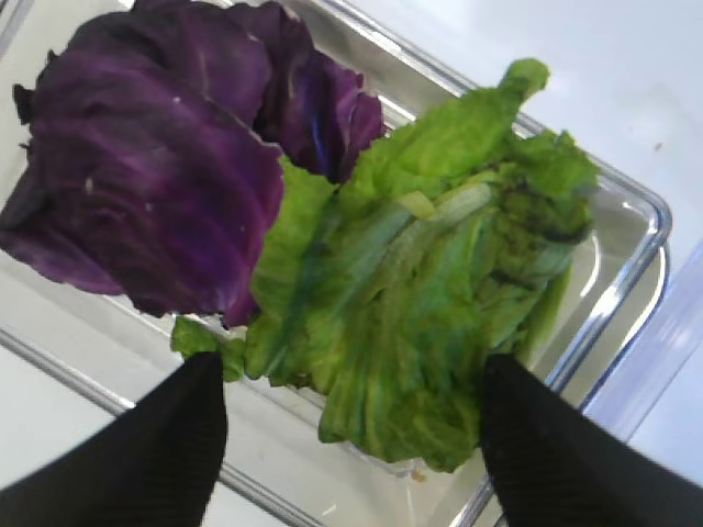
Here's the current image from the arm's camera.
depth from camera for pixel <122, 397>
Around 21.1 cm

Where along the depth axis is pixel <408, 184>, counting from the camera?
Around 15.8 cm

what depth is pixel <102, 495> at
Around 6.7 cm

